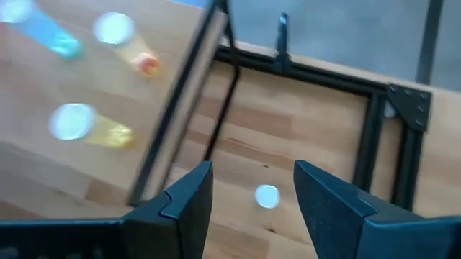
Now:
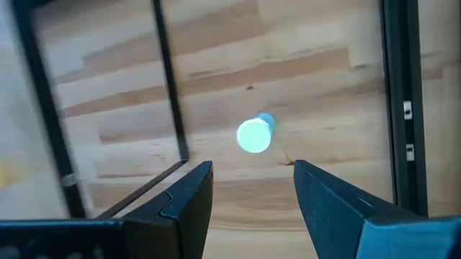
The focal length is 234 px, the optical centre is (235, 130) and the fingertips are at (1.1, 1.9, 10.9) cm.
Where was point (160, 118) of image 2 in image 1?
[193, 156]
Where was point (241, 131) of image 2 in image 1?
[260, 188]
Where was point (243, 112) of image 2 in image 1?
[254, 179]
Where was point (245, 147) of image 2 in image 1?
[259, 200]
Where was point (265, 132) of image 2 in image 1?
[277, 197]
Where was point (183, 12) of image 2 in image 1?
[245, 101]
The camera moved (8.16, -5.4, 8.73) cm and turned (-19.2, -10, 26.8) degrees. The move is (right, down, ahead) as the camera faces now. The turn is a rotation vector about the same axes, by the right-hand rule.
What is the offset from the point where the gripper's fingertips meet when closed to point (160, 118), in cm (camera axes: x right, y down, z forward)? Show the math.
In image 1: (193, 156)
Lens distortion: small
With the camera's turn undone = (193, 156) rotated by (19.2, 10, -26.8) degrees = (231, 86)
Shift in x = 231 − 160 = 71 px
Pixels from centre = 231 − 235 = -4 px
Depth = (focal length × move right − pixels from centre × move ahead) ÷ shift = (234 × 8.16 − (-4) × 8.73) ÷ 71 = (1909.44 − (-34.92)) ÷ 71 = 1944.36 ÷ 71 = 27.4 cm
Right of the camera = (x − centre x) × depth ÷ focal length = (160 − 235) × 27.4 ÷ 234 = -8.8 cm
Down from the camera = (y − centre y) × depth ÷ focal length = (118 − 130) × 27.4 ÷ 234 = -1.4 cm
Offset = (right, down, depth) − fingertips = (-8.8, -1.4, 27.4) − (1.1, 1.9, 10.9) = (-9.9, -3.3, 16.5) cm
Between the fingers? no
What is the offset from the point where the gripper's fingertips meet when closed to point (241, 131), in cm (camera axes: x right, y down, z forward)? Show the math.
In image 1: (260, 188)
Lens distortion: small
With the camera's turn undone = (260, 188) rotated by (19.2, 10, -26.8) degrees = (307, 84)
Shift in x = 307 − 241 = 66 px
Pixels from centre = 307 − 235 = 72 px
Depth = (focal length × move right − pixels from centre × move ahead) ÷ shift = (234 × 8.16 − 72 × 8.73) ÷ 66 = (1909.44 − 628.56) ÷ 66 = 1280.88 ÷ 66 = 19.4 cm
Right of the camera = (x − centre x) × depth ÷ focal length = (241 − 235) × 19.4 ÷ 234 = 0.5 cm
Down from the camera = (y − centre y) × depth ÷ focal length = (131 − 130) × 19.4 ÷ 234 = 0.1 cm
Offset = (right, down, depth) − fingertips = (0.5, 0.1, 19.4) − (1.1, 1.9, 10.9) = (-0.6, -1.8, 8.5) cm
Between the fingers? no
